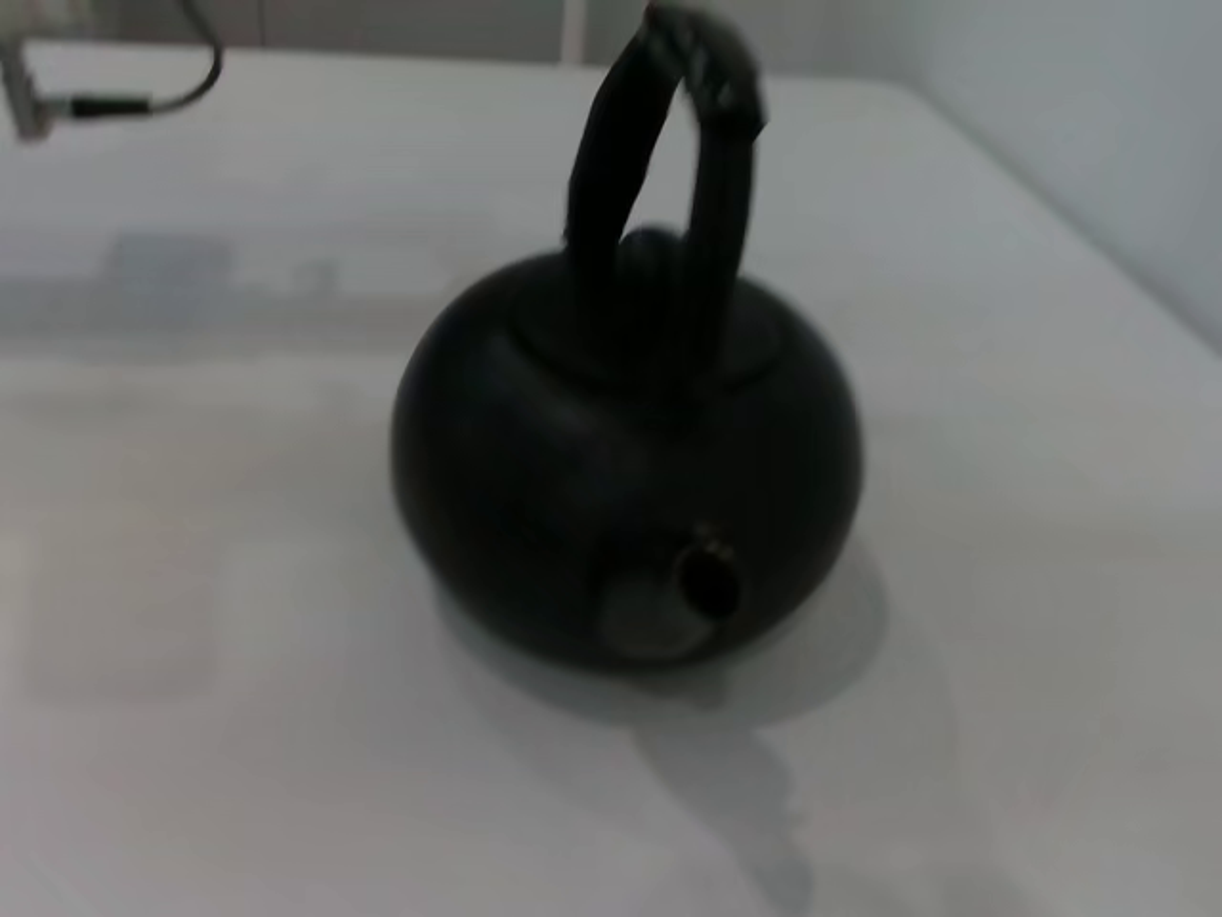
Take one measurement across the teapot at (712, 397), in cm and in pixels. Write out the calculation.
True span ≈ 11.1 cm
Opposite edges: (515, 263), (858, 497)
Span in the image = √((858 - 515)² + (497 - 263)²) = 415 px
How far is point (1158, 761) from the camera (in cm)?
31.4
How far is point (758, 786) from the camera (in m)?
0.293
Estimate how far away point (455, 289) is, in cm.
47.9
